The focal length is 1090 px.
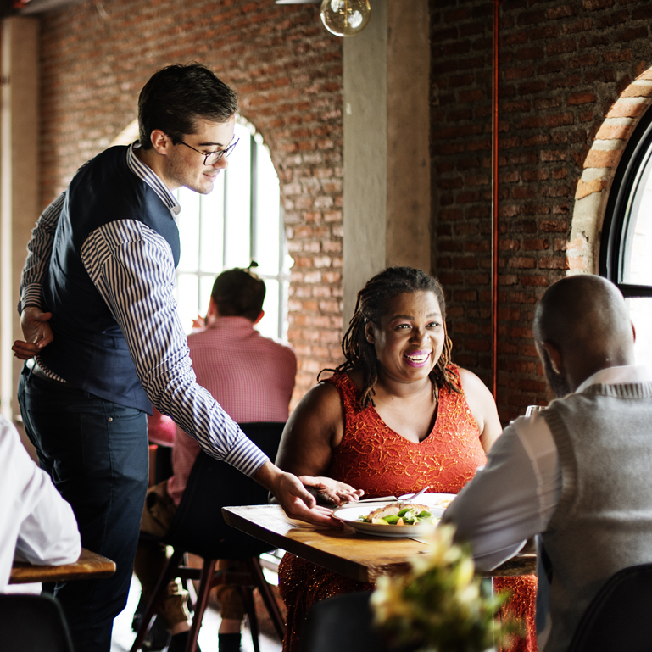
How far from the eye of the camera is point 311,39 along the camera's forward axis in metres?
5.74

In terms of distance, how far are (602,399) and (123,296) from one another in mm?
1166

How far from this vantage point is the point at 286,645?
3.02 meters

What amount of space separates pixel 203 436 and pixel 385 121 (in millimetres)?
2816

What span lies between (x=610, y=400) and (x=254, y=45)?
467cm

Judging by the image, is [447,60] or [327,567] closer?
[327,567]

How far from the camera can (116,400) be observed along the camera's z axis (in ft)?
9.07

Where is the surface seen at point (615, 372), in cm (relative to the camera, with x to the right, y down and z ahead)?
(52, 8, 196)

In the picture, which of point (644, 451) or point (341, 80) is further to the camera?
point (341, 80)

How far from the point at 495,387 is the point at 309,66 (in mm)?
2149

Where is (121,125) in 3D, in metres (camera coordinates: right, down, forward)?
(-1.41, -1.38, 7.47)

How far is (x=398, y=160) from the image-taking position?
16.5ft

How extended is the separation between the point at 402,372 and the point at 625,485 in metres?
1.27

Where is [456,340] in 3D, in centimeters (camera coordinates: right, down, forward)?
(58, 6, 486)

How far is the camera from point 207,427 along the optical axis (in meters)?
2.55

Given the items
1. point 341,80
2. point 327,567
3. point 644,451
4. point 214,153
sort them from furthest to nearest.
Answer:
point 341,80, point 214,153, point 327,567, point 644,451

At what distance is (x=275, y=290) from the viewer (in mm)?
6431

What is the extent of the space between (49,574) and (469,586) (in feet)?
4.00

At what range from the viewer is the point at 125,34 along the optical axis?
7.50m

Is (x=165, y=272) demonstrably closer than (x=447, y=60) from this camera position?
Yes

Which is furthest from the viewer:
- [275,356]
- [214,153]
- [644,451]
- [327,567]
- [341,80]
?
[341,80]

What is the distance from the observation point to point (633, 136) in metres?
4.24

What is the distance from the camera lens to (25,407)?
2.87 meters
